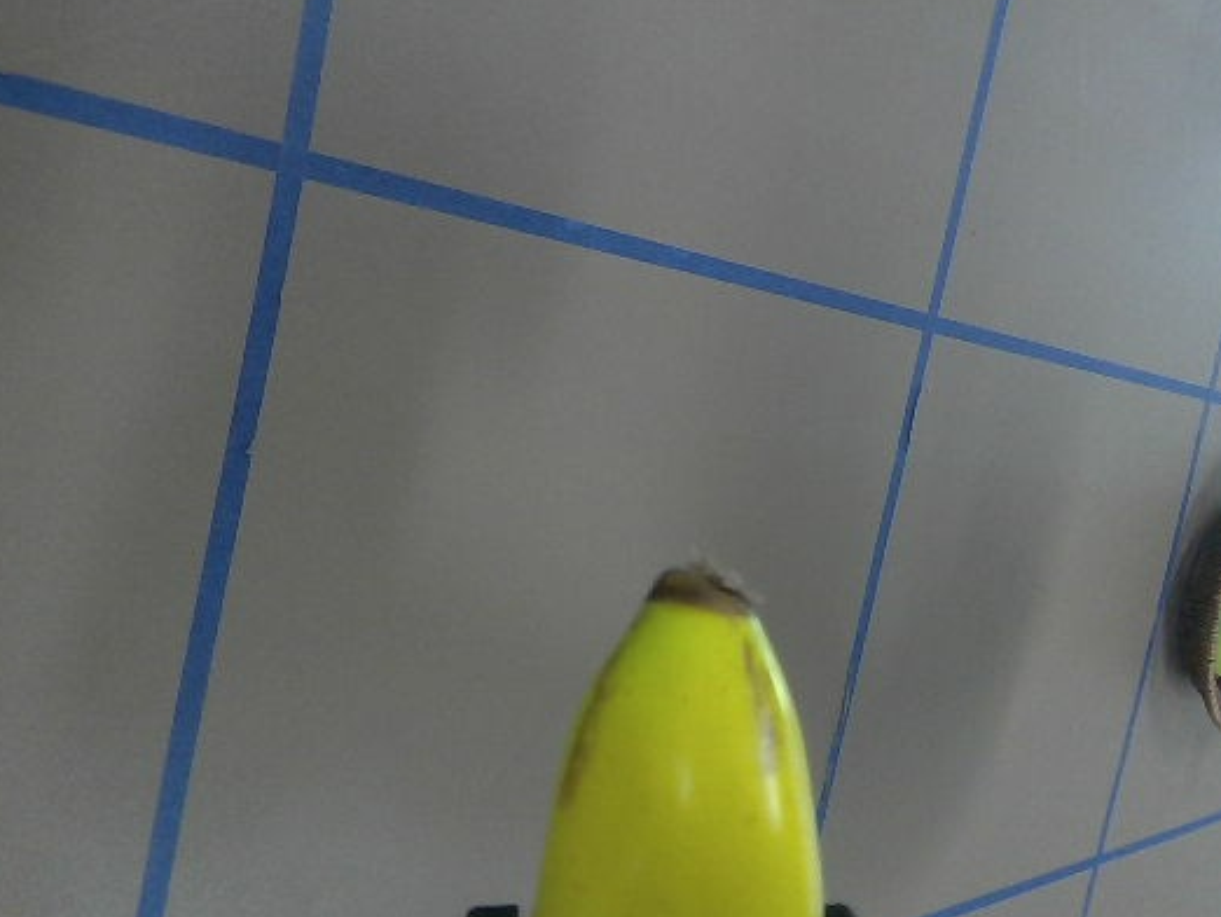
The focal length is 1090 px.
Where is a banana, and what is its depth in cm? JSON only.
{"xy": [684, 824], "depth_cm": 14.2}
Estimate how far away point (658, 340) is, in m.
0.50
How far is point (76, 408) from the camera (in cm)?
35.0
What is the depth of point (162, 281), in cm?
36.0
